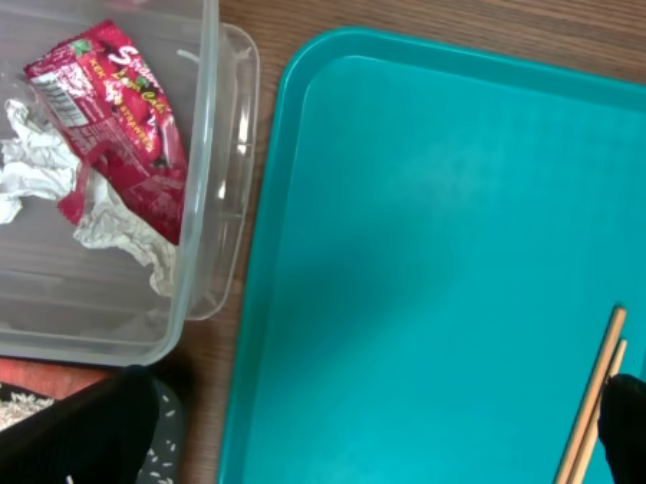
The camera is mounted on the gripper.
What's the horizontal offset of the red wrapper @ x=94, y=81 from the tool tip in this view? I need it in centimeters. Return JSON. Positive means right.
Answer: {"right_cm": -16.7}
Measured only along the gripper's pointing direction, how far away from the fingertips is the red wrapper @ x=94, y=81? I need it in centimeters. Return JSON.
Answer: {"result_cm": 20.9}
